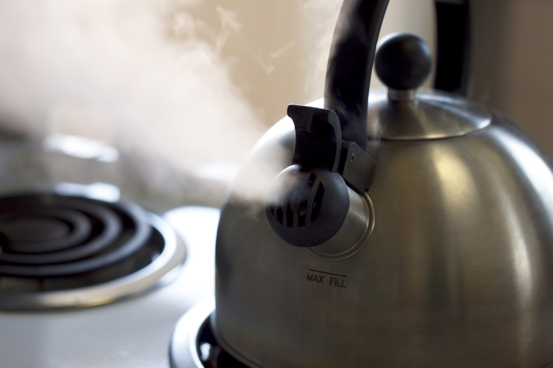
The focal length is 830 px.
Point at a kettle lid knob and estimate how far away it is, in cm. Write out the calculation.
Location: (402, 61)
Opposite edges: (387, 35), (417, 87)
Span in the image = sqrt((417 - 387)**2 + (87 - 35)**2) = 60 px
Physical span ~ 3.3 cm
Distance = focal length * physical span / span in the image = 830 * 3.3 / 60 = 45.6 cm
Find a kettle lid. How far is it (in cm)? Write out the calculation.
Location: (412, 104)
Opposite edges: (375, 55), (455, 135)
Span in the image = sqrt((455 - 375)**2 + (135 - 55)**2) = 113 px
Physical span ~ 6.2 cm
Distance = focal length * physical span / span in the image = 830 * 6.2 / 113 = 45.5 cm
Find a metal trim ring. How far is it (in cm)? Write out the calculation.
Location: (354, 246)
Opposite edges: (322, 259), (374, 217)
Span in the image = sqrt((374 - 322)**2 + (259 - 217)**2) = 67 px
Physical span ~ 3.4 cm
Distance = focal length * physical span / span in the image = 830 * 3.4 / 67 = 42.1 cm
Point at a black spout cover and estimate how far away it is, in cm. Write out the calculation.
Location: (307, 206)
Opposite edges: (269, 222), (346, 188)
Span in the image = sqrt((346 - 269)**2 + (222 - 188)**2) = 84 px
Physical span ~ 3.8 cm
Distance = focal length * physical span / span in the image = 830 * 3.8 / 84 = 37.5 cm
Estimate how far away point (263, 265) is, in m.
0.436
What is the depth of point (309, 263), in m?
0.419
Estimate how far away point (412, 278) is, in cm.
40.4
